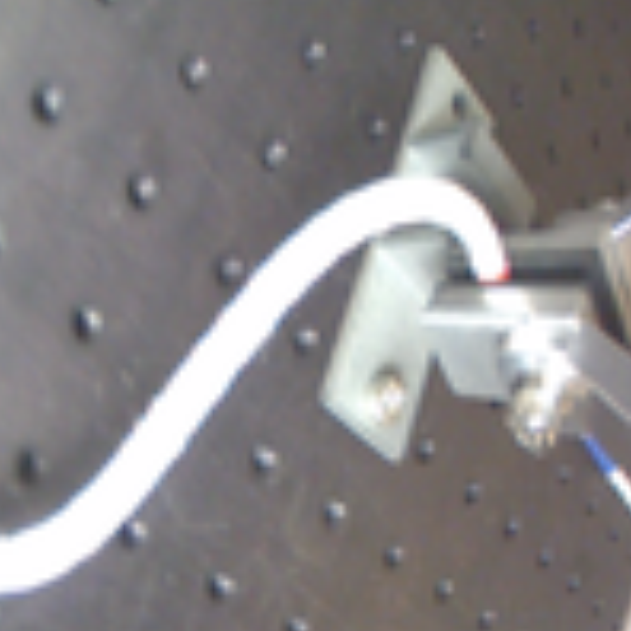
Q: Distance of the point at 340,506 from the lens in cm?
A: 17.1
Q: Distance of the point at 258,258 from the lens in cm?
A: 15.6
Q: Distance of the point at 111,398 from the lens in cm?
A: 13.4
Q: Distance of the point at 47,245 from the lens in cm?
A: 12.6
